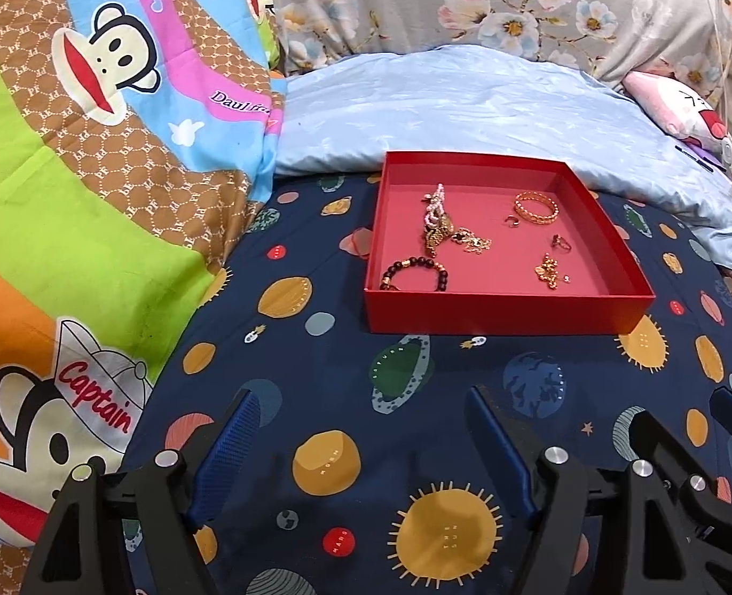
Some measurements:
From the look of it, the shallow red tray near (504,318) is 9 inches from the camera.
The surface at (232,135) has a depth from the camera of 16 inches.
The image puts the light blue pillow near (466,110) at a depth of 20 inches.
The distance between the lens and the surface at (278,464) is 8 inches.
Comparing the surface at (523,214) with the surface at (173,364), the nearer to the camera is the surface at (173,364).
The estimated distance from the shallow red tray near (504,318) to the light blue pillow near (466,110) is 19 inches.
